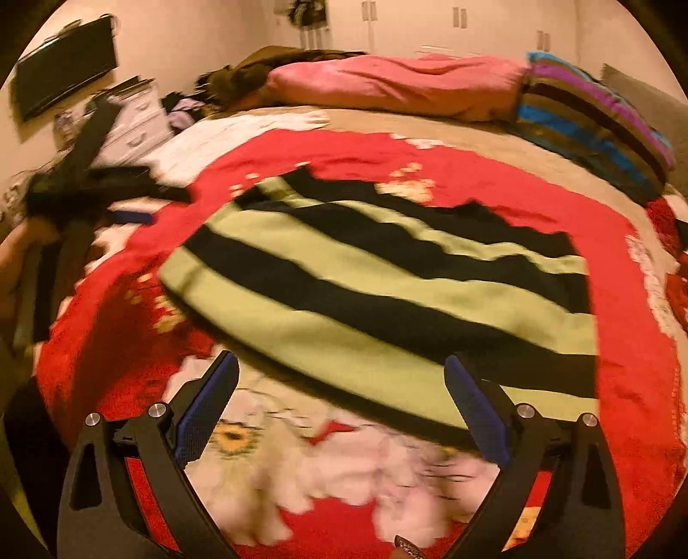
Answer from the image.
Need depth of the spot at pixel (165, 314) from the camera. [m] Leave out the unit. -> 0.230
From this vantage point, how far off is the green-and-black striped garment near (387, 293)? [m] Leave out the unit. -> 0.204
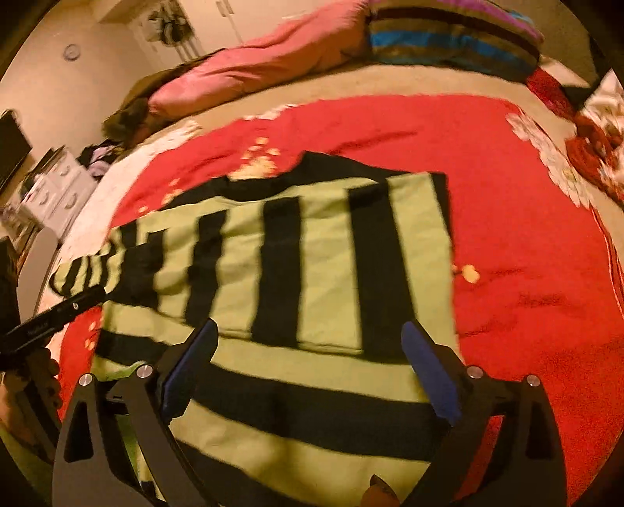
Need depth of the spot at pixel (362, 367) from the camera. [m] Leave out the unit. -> 0.145
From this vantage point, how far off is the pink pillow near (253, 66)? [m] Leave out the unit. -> 0.543
